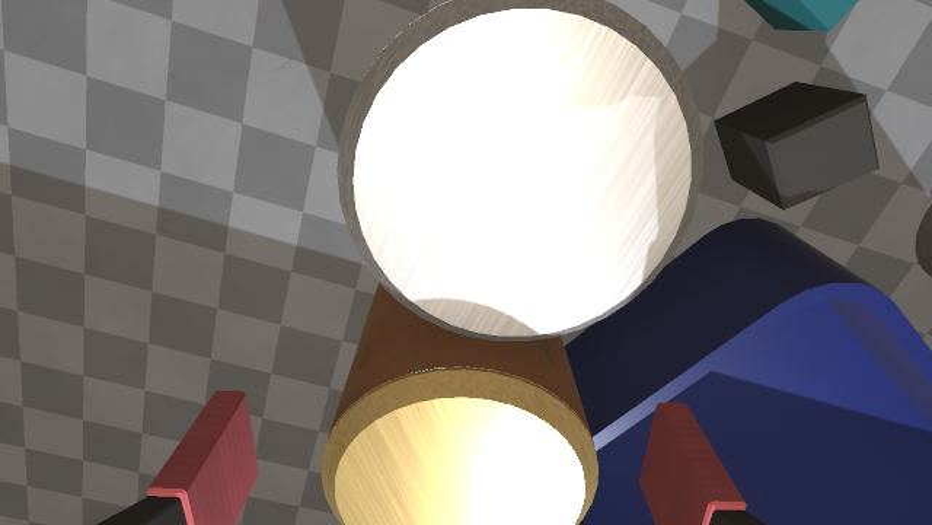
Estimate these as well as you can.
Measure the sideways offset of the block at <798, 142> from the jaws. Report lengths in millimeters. The off-center distance of the block at <798, 142> from the gripper centerline is 111 mm right.
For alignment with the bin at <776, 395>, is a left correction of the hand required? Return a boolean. false
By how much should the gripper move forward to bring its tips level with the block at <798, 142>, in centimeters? Along where the gripper points, the separation between its tips and the block at <798, 142> is 6.8 cm.
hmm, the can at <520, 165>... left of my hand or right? From the hand's current position, the can at <520, 165> is to the right.
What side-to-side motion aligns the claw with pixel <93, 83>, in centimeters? The side offset from the fingertips to pixel <93, 83> works out to 13.8 cm left.
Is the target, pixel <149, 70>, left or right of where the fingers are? Horizontally, pixel <149, 70> is offset from the gripper to the left.
